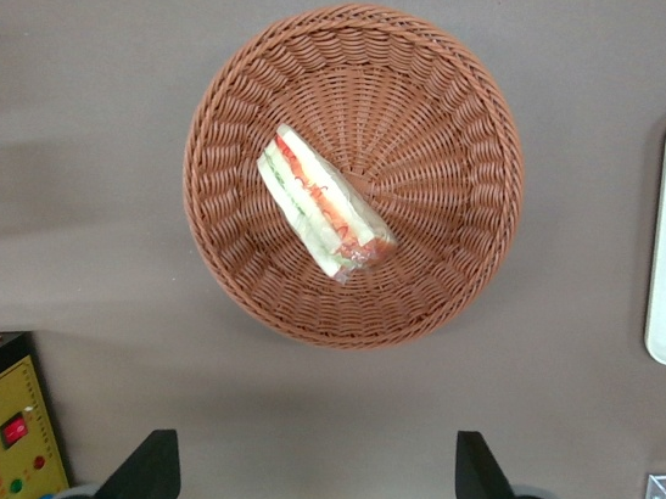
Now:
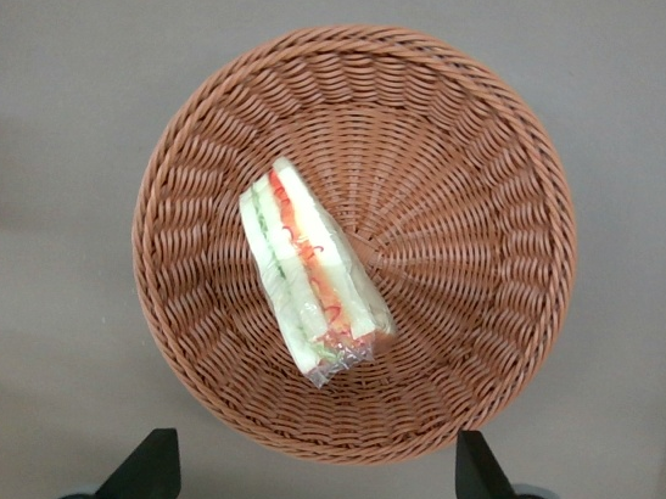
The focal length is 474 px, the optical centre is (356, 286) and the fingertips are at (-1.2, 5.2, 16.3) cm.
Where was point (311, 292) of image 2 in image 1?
[324, 220]
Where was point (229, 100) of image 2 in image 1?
[234, 88]
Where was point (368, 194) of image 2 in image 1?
[354, 138]
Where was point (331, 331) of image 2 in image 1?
[345, 244]
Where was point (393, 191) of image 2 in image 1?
[373, 132]
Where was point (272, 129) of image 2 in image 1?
[269, 103]
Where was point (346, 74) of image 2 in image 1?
[318, 48]
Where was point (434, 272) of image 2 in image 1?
[417, 189]
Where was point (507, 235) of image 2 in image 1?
[469, 148]
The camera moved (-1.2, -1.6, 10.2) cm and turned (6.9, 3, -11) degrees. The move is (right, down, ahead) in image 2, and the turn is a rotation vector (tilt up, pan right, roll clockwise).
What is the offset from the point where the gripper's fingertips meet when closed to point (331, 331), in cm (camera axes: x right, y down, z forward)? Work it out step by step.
In image 1: (345, 244)
Lens distortion: small
With the camera's turn undone = (345, 244) rotated by (-6.9, -3, 11) degrees = (323, 297)
Shift in y = 297 - 331 = -34 px
Pixels from centre = 297 - 286 = 11 px
Depth = (focal length × move down - pixels from centre × move ahead) / shift = (474 × (-1.6) - 11 × 10.2) / (-34) = (-758.4 - 112.2) / (-34) = -870.6 / (-34) = 25.6 cm
Right of the camera = (x - centre x) × depth / focal length = (331 - 356) × 25.6 / 474 = -1.4 cm
Down from the camera = (y - centre y) × depth / focal length = (331 - 286) × 25.6 / 474 = 2.4 cm
From the fingertips = (right, down, depth) - fingertips = (-1.4, 2.4, 25.6) - (-1.2, 5.2, 16.3) = (-0.2, -2.8, 9.3) cm
If I closed now, would that point be between the fingertips? no
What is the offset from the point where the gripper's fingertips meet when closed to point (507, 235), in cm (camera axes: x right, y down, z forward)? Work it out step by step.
In image 1: (469, 148)
Lens distortion: small
With the camera's turn undone = (469, 148) rotated by (-6.9, -3, 11) degrees = (459, 230)
Shift in x = 459 - 507 = -48 px
Pixels from centre = 459 - 356 = 103 px
Depth = (focal length × move right - pixels from centre × move ahead) / shift = (474 × (-1.2) - 103 × 10.2) / (-48) = (-568.8 - 1050.6) / (-48) = -1619.4 / (-48) = 33.7 cm
Right of the camera = (x - centre x) × depth / focal length = (507 - 356) × 33.7 / 474 = 10.7 cm
Down from the camera = (y - centre y) × depth / focal length = (235 - 286) × 33.7 / 474 = -3.6 cm
From the fingertips = (right, down, depth) - fingertips = (10.7, -3.6, 33.7) - (-1.2, 5.2, 16.3) = (11.9, -8.8, 17.4) cm
If I closed now, would that point be between the fingertips? no
